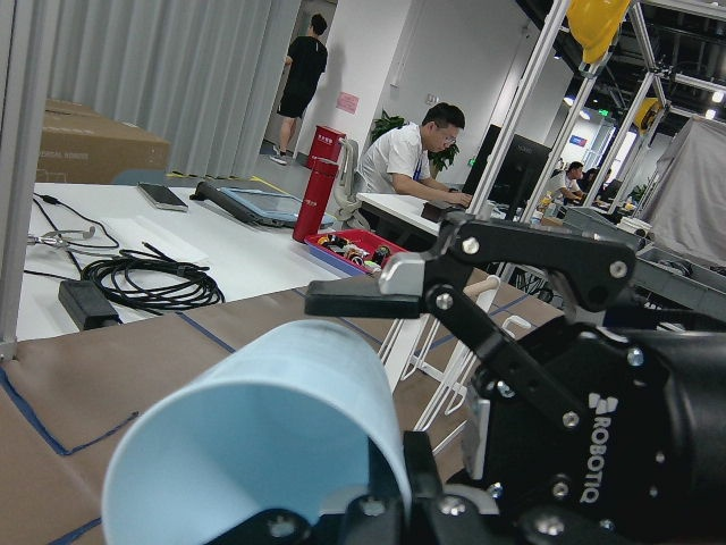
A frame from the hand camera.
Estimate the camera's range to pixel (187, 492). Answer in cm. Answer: 15.4 centimetres.
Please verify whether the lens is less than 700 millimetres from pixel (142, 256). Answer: No.
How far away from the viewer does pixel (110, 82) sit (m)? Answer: 3.434 metres.
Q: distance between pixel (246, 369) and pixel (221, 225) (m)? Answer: 1.228 metres.
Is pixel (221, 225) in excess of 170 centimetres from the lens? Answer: No.
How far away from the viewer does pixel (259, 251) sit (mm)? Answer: 1227 millimetres.
